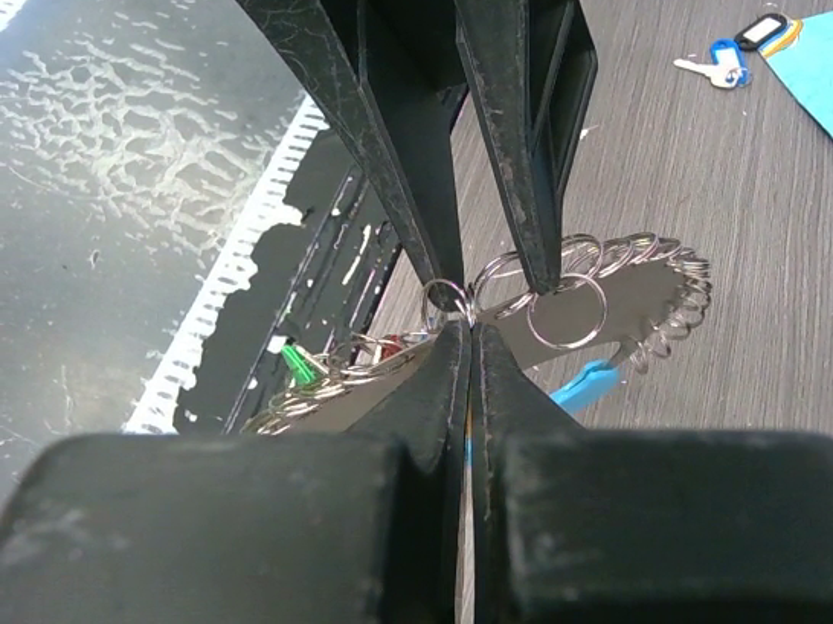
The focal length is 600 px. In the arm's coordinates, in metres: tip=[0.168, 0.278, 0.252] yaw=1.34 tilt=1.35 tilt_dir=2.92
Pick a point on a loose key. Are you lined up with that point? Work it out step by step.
Loose key: pixel (733, 58)
Where the gripper would land, going straight down: (489, 477)
Gap right in the image ≈ 0.201 m
Gap up in the image ≈ 0.320 m
Image right, in the arm's axes = (cos(yaw), sin(yaw)) = (cos(1.34), sin(1.34)) = (0.229, 0.973)
Image up, in the arm's axes = (-sin(yaw), cos(yaw)) = (-0.973, 0.229)
Move = gap right · image right + gap up · image up = 0.201 · (0.229, 0.973) + 0.320 · (-0.973, 0.229) = (-0.265, 0.269) m
Target = tip + move = (0.168, 0.278) + (-0.265, 0.269) = (-0.097, 0.547) m
Length of the move = √((-0.265)² + 0.269²) = 0.378 m
Lined up (within 0.02 m)? 0.378 ≥ 0.02, so no
